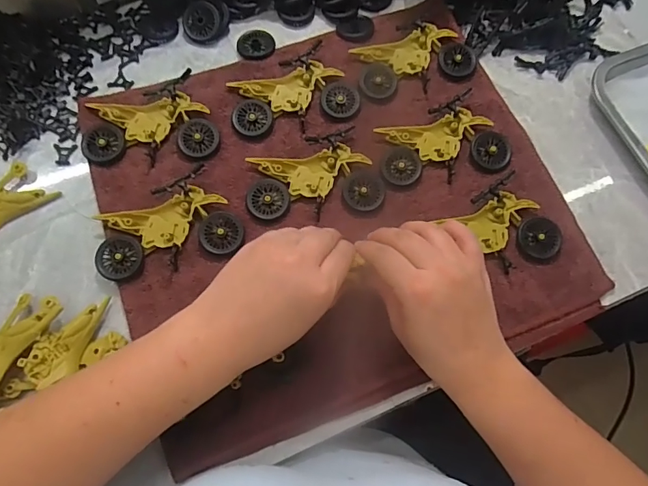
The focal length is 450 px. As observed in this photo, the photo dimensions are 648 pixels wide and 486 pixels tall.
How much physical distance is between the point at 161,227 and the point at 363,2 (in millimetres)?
317

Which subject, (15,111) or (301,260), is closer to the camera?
(301,260)

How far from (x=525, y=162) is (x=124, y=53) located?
1.333ft

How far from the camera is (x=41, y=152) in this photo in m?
0.411

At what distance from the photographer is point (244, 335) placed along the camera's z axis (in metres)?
0.274

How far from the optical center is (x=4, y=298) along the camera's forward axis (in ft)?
1.213

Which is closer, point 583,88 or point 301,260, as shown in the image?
point 301,260

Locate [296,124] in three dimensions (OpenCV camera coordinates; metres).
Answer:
(-0.026, -0.112, 0.424)

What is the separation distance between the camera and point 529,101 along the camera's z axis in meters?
0.450

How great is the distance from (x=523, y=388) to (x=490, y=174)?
0.646ft

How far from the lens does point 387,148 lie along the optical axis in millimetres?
414

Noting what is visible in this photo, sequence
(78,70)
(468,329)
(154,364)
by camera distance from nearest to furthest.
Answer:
(154,364) → (468,329) → (78,70)

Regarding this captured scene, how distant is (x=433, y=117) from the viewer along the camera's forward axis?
0.420 metres

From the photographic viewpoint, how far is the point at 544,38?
462mm

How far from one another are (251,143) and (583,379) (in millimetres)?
1068

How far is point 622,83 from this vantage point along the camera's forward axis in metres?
0.450

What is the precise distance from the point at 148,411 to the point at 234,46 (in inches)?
14.18

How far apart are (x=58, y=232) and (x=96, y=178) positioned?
5.7 cm

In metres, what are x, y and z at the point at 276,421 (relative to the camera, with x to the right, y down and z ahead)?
(-0.037, 0.137, 0.342)

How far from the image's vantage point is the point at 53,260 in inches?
15.04

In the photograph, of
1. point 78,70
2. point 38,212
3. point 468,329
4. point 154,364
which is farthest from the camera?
point 78,70

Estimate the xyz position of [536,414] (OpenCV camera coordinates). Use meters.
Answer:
(0.141, 0.113, 0.295)

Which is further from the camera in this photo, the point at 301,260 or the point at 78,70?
the point at 78,70
